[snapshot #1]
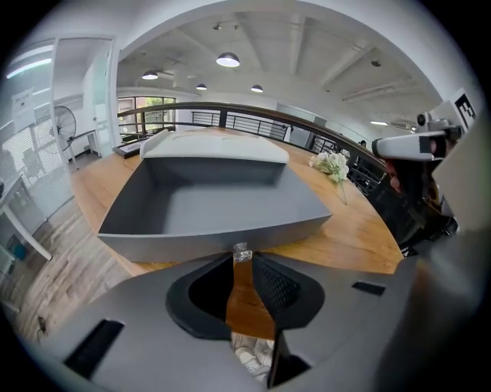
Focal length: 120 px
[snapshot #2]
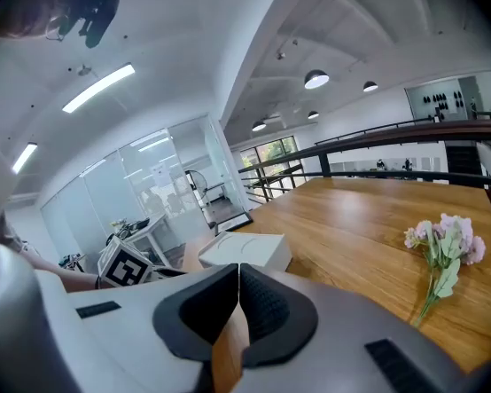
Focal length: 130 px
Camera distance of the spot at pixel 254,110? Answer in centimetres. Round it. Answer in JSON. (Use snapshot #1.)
{"answer_cm": 86}
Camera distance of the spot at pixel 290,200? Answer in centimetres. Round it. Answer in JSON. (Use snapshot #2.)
{"answer_cm": 73}
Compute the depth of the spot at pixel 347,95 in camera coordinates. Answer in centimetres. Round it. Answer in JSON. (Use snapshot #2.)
{"answer_cm": 403}
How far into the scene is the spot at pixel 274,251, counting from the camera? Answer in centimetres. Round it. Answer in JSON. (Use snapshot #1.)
{"answer_cm": 14}
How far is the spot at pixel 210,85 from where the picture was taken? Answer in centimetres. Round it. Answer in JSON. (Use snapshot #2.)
{"answer_cm": 238}
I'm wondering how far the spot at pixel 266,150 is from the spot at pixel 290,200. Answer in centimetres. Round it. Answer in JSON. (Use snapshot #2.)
{"answer_cm": 686}
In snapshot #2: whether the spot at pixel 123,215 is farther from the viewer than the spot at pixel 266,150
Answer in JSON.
{"answer": false}
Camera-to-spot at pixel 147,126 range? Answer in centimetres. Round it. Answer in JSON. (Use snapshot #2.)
{"answer_cm": 217}
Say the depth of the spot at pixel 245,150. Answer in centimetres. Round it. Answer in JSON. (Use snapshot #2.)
{"answer_cm": 661}
